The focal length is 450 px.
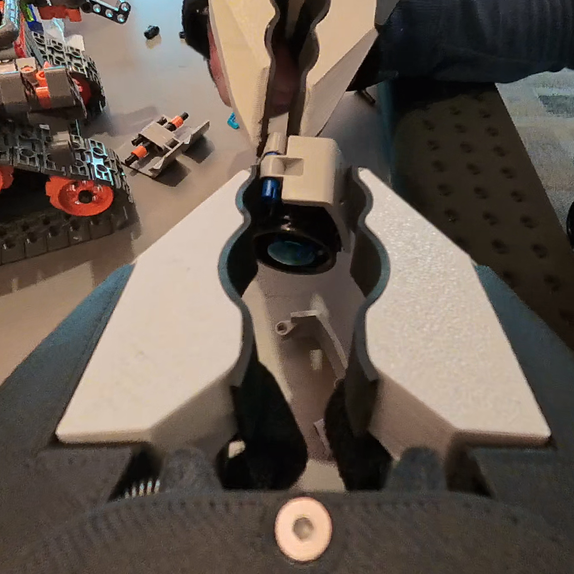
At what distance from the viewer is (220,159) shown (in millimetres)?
317

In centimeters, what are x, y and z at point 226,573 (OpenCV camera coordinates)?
(-0.6, 2.8, 5.2)

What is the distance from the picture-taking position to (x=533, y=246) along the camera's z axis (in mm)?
252

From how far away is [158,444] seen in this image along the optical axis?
0.221ft

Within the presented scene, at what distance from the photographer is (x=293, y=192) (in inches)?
5.22

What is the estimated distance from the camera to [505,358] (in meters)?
0.074

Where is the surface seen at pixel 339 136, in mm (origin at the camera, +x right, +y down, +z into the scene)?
(41, -120, 330)

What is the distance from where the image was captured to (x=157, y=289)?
0.089 meters

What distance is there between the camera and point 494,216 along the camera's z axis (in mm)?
261

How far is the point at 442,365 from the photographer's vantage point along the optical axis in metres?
0.074

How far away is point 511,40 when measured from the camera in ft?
0.966
